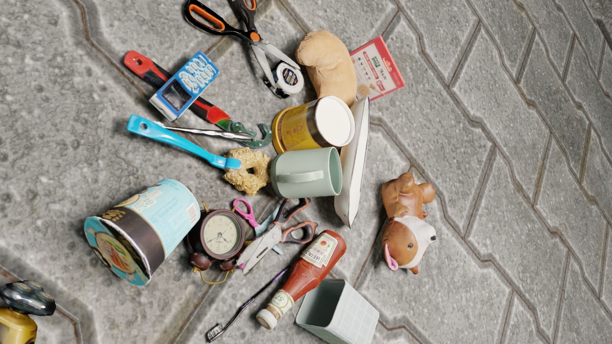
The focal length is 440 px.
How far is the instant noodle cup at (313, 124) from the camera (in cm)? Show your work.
Opposite edges: (271, 127), (354, 120)
Actual size across the line of sight ≈ 15.1 cm
Size in the image = sqrt((354 - 271)^2 + (127 - 120)^2) = 83 px
Depth = focal length * actual size / size in the image = 440 * 15.1 / 83 = 80.0 cm
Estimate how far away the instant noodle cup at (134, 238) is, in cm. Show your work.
Opposite edges: (98, 258), (199, 206)
Actual size across the line of sight ≈ 15.3 cm
Size in the image = sqrt((199 - 98)^2 + (258 - 206)^2) = 114 px
Depth = focal length * actual size / size in the image = 440 * 15.3 / 114 = 59.1 cm
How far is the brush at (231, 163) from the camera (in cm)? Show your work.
Opposite edges: (132, 115), (264, 186)
Actual size across the line of sight ≈ 23.6 cm
Size in the image = sqrt((264 - 132)^2 + (186 - 115)^2) = 150 px
Depth = focal length * actual size / size in the image = 440 * 23.6 / 150 = 69.2 cm
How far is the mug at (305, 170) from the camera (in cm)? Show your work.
Opposite edges: (269, 172), (342, 172)
Actual size across the line of sight ≈ 12.1 cm
Size in the image = 342 - 269 = 73 px
Depth = focal length * actual size / size in the image = 440 * 12.1 / 73 = 72.9 cm
